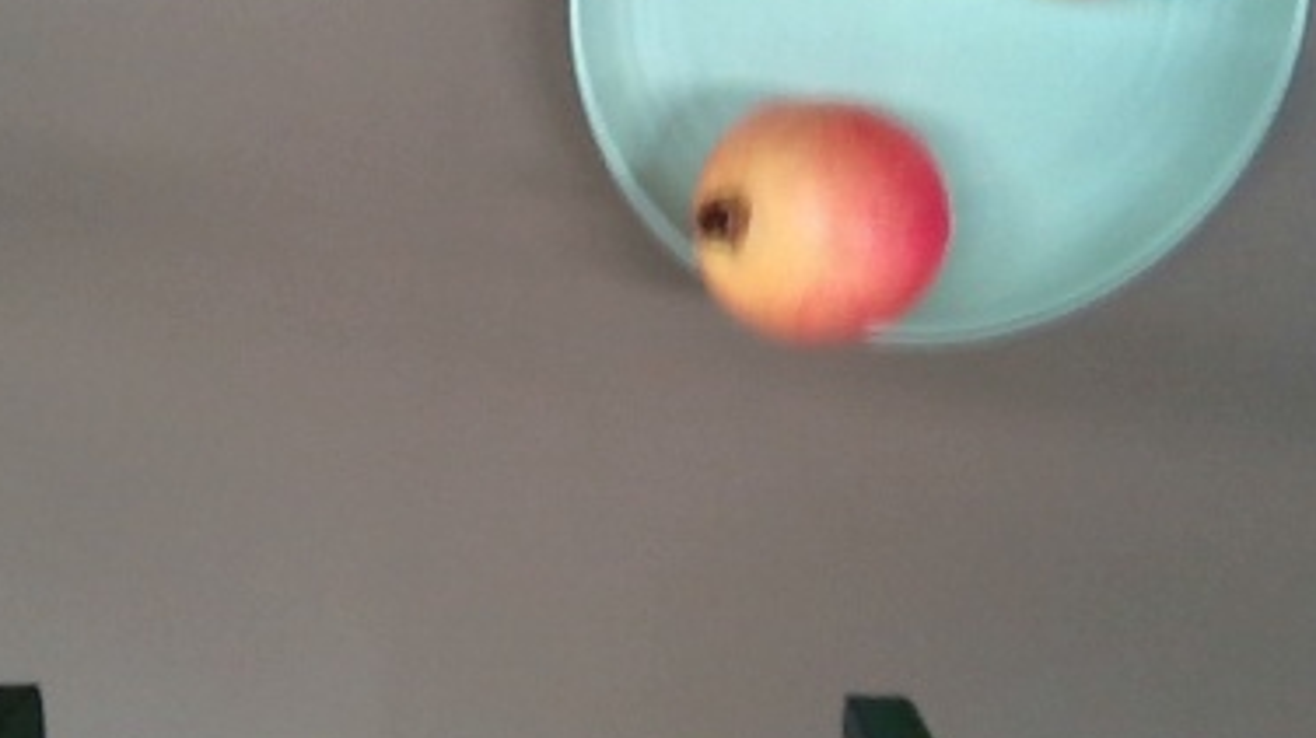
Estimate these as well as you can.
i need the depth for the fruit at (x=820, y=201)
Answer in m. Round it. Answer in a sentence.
I'd estimate 0.41 m.
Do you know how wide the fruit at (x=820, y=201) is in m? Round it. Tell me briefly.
About 0.08 m across.
